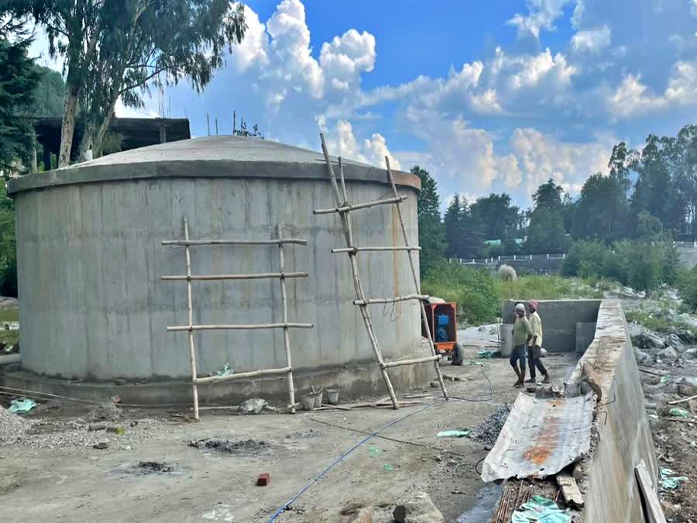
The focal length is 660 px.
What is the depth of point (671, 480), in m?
8.367
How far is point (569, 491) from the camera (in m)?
4.363
